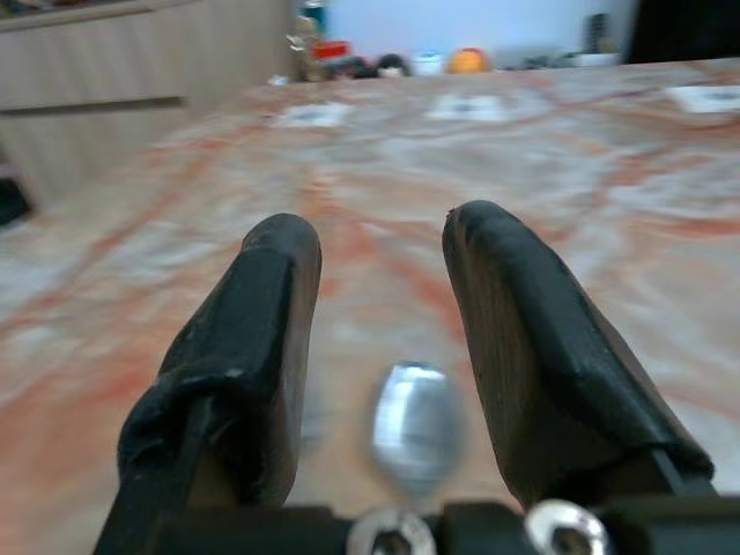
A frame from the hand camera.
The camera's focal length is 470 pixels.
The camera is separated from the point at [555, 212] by 32.7 cm.
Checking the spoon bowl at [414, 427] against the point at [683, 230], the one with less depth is the spoon bowl at [414, 427].
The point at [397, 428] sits 18.6 cm from the camera.
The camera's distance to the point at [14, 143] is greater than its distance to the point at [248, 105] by 22.0 cm.
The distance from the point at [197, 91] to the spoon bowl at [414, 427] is 84.9 cm.
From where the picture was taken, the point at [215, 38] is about 88.0 cm away.
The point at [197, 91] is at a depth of 85.1 cm.
